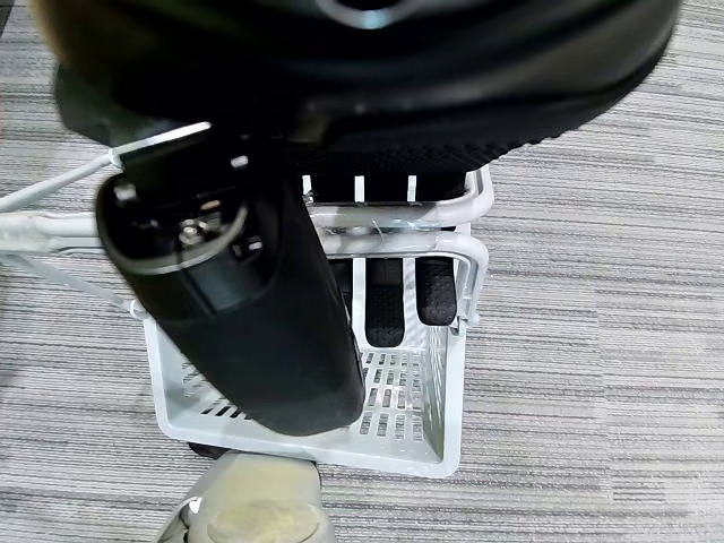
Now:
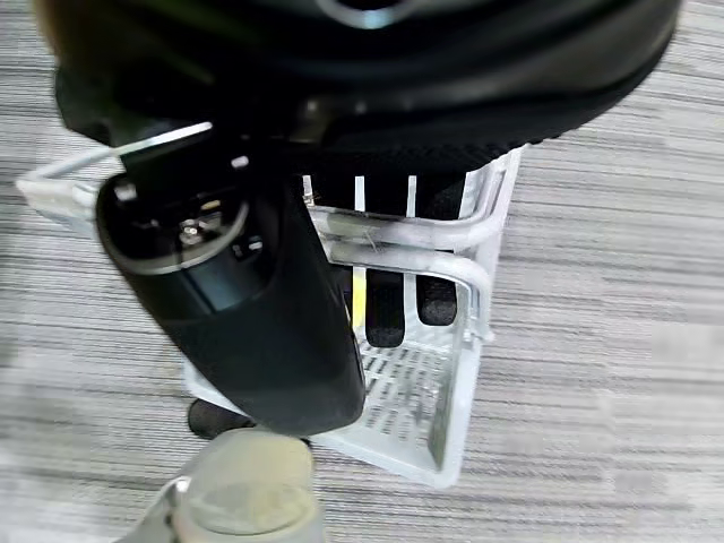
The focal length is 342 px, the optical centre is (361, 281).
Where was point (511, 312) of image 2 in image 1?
[508, 324]
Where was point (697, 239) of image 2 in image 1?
[687, 251]
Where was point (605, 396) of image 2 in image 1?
[602, 406]
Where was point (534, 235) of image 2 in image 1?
[528, 249]
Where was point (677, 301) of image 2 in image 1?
[669, 312]
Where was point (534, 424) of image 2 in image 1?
[532, 435]
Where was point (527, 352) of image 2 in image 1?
[524, 363]
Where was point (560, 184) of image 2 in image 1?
[552, 200]
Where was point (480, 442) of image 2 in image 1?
[478, 454]
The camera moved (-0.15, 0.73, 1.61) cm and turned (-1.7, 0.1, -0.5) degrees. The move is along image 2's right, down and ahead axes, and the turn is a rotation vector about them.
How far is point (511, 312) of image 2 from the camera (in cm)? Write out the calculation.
Same point in image 1: (508, 324)
Lens distortion: small
Without the rotation = (508, 324) rotated by (1.7, -0.1, 0.5) degrees = (506, 315)
Disparity in x = 506 - 511 = -5 px, too small to triangulate
Estimated depth ≈ 55.8 cm
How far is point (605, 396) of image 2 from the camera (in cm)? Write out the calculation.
Same point in image 1: (602, 406)
Lens distortion: small
Without the rotation = (602, 406) rotated by (1.7, -0.1, 0.5) degrees = (598, 397)
Disparity in x = 598 - 605 = -7 px, too small to triangulate
Estimated depth ≈ 53.8 cm
